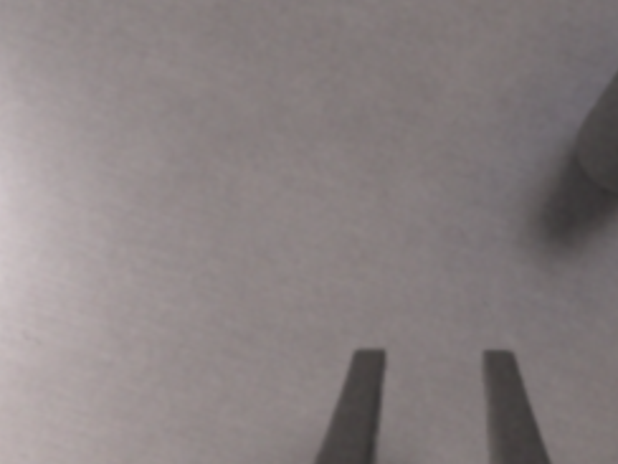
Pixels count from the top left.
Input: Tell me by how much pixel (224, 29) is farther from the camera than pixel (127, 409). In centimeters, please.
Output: 4.1 cm
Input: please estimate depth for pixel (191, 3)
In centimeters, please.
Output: 28.9 cm
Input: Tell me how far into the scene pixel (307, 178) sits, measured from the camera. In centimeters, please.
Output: 26.7 cm
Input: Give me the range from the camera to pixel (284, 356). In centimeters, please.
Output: 24.8 cm
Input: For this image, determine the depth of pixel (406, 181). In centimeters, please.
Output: 26.6 cm
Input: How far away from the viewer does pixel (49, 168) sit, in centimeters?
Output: 27.0 cm
